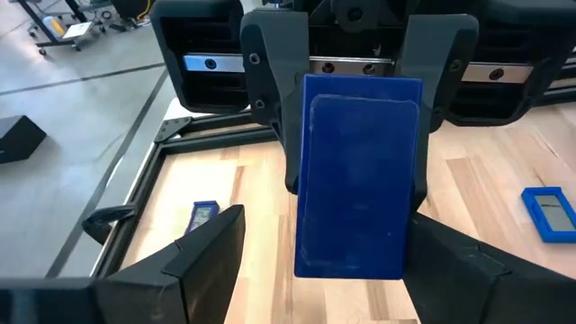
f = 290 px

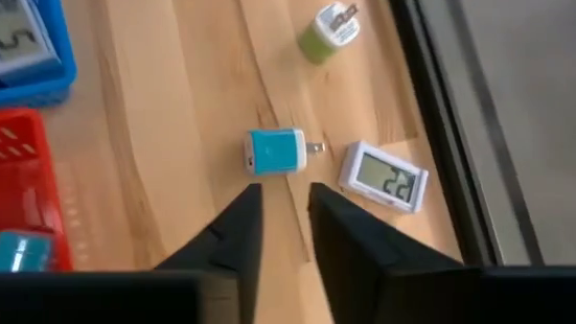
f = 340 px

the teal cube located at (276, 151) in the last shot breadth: 3cm
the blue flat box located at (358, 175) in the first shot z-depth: 8cm
